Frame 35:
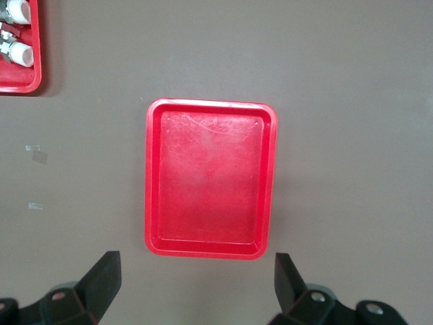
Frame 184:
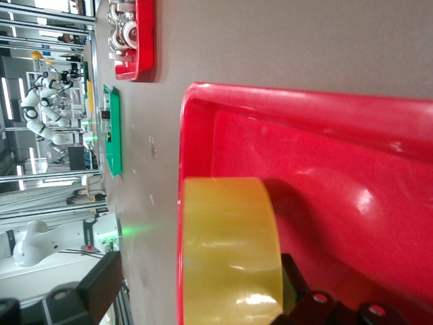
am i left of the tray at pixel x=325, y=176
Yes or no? yes
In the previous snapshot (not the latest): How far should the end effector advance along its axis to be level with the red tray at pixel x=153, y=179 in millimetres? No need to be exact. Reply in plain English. Depth-wise, along the approach, the red tray at pixel x=153, y=179 lies in front of the fingers by 392 mm.
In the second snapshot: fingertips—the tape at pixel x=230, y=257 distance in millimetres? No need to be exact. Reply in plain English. Measured at the fingertips, my distance to the tape at pixel x=230, y=257 is 42 mm.
